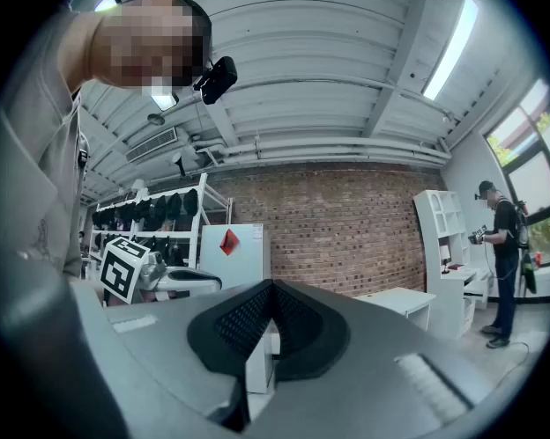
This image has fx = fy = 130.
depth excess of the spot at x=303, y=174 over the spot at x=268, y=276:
51 cm
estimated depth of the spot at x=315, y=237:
149 cm
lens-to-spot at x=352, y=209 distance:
151 cm
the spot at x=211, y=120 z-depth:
135 cm
